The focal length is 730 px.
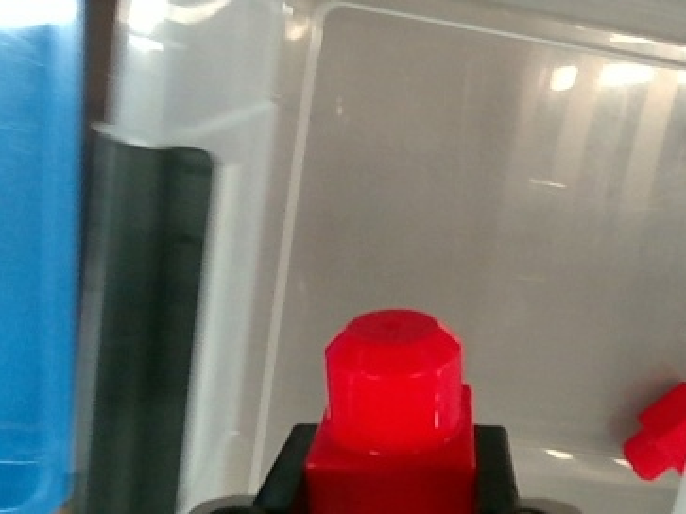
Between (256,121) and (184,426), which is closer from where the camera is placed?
(184,426)

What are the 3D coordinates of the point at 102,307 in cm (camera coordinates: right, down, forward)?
(-7.5, 1.5, 24.4)

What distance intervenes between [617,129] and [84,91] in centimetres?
28.5

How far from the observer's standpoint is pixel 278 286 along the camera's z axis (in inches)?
16.57

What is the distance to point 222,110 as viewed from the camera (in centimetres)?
29.2

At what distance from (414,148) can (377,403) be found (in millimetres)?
275

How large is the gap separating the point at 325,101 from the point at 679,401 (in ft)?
0.882

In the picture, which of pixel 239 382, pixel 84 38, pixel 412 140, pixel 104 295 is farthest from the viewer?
pixel 239 382

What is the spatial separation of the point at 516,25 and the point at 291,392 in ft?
0.794

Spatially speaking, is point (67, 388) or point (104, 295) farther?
point (67, 388)

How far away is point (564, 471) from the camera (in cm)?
44.5

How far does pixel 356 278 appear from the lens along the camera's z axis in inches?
16.41

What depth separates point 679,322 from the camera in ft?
1.370

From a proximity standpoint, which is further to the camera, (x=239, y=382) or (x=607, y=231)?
(x=239, y=382)

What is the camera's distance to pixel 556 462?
0.443 meters

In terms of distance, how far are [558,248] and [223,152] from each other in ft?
0.687

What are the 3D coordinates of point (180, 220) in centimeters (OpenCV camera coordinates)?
(-5.0, -1.2, 23.9)

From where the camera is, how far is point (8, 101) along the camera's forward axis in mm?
399

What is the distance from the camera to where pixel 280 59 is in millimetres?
387

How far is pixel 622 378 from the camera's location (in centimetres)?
42.8

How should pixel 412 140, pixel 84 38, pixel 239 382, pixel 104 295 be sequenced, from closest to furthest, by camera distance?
1. pixel 104 295
2. pixel 84 38
3. pixel 412 140
4. pixel 239 382

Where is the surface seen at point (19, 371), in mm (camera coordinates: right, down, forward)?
(-178, 63, 438)

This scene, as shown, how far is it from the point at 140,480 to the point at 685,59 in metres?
0.334
